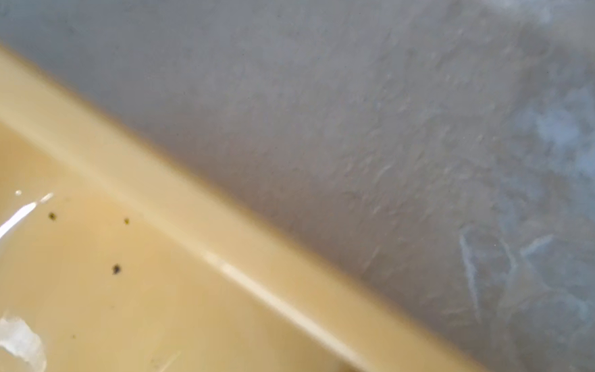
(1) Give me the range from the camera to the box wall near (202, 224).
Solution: Approx. 4.4 cm
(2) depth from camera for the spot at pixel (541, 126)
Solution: Approx. 9.9 cm
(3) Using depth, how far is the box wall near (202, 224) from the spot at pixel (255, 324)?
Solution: Approx. 7.0 cm
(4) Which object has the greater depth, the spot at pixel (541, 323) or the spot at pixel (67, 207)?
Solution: The spot at pixel (67, 207)
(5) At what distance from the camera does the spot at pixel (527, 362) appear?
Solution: Approx. 9.7 cm
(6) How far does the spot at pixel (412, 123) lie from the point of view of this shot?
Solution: Approx. 10.5 cm
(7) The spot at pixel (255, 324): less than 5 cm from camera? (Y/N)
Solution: N
